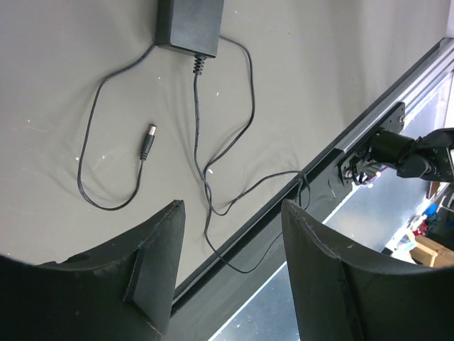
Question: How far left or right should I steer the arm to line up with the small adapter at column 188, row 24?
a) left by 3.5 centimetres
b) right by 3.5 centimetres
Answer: a

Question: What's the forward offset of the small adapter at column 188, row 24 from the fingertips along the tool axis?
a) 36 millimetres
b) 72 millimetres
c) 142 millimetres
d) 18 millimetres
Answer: c

